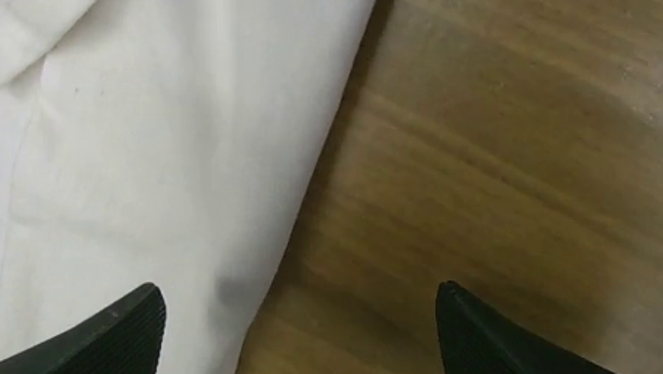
What is the separation between the fingertips and the white cloth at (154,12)?
[1] 3.4 in [2] 5.8 in
1

